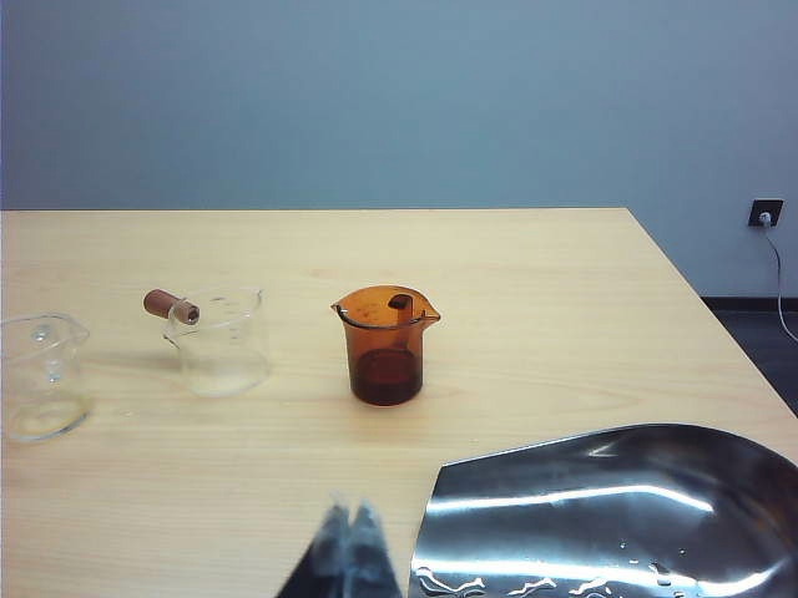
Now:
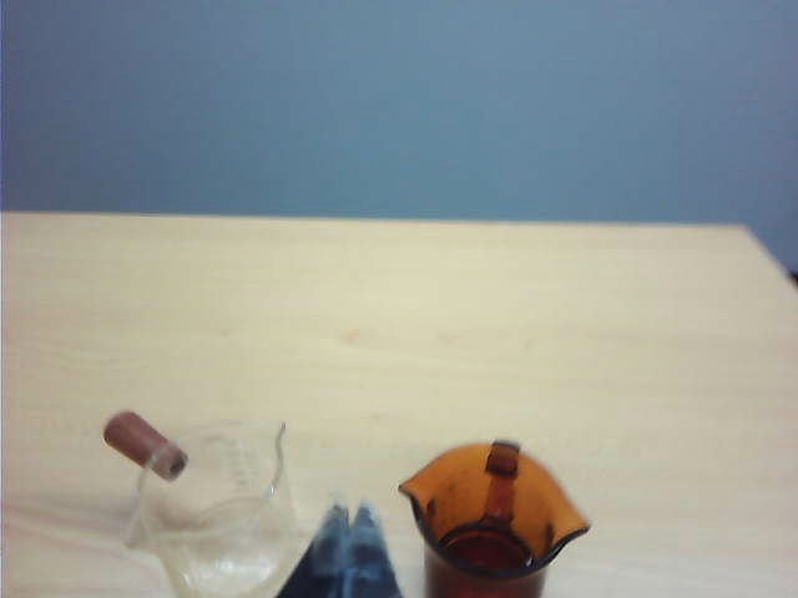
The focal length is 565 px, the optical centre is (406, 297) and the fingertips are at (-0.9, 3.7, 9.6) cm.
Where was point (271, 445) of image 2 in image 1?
[254, 299]
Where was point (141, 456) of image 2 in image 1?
[167, 309]
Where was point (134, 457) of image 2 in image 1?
[162, 314]
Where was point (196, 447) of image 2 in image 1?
[204, 304]
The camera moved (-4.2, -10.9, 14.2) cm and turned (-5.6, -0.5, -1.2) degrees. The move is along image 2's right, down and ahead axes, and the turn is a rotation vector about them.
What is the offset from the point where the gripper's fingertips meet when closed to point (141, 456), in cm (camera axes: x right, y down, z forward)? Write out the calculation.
Same point in image 1: (167, 309)
Lens distortion: small
Without the rotation = (167, 309) rotated by (5.6, 0.5, 1.2) degrees = (172, 249)
Parallax in y = 249 − 456 = -207 px
Pixels from centre = 249 − 297 = -48 px
Depth = (focal length × move down − pixels from centre × move ahead) / parallax = (565 × (-10.9) − (-48) × 14.2) / (-207) = (-6158.5 − (-681.6)) / (-207) = -5476.9 / (-207) = 26.5 cm
Right of the camera = (x − centre x) × depth / focal length = (141 − 406) × 26.5 / 565 = -12.4 cm
Down from the camera = (y − centre y) × depth / focal length = (456 − 297) × 26.5 / 565 = 7.5 cm
Offset = (right, down, depth) − fingertips = (-12.4, 7.5, 26.5) − (-0.9, 3.7, 9.6) = (-11.5, 3.8, 16.9) cm
If I closed now, would that point be between the fingertips? no
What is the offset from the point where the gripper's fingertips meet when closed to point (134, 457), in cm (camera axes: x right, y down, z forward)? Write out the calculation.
Same point in image 1: (162, 314)
Lens distortion: small
Without the rotation = (162, 314) rotated by (5.6, 0.5, 1.2) degrees = (168, 254)
Parallax in y = 254 − 457 = -203 px
Pixels from centre = 254 − 297 = -43 px
Depth = (focal length × move down − pixels from centre × move ahead) / parallax = (565 × (-10.9) − (-43) × 14.2) / (-203) = (-6158.5 − (-610.6)) / (-203) = -5547.9 / (-203) = 27.3 cm
Right of the camera = (x − centre x) × depth / focal length = (134 − 406) × 27.3 / 565 = -13.1 cm
Down from the camera = (y − centre y) × depth / focal length = (457 − 297) × 27.3 / 565 = 7.7 cm
Offset = (right, down, depth) − fingertips = (-13.1, 7.7, 27.3) − (-0.9, 3.7, 9.6) = (-12.2, 4.0, 17.7) cm
If I closed now, would that point be between the fingertips? no
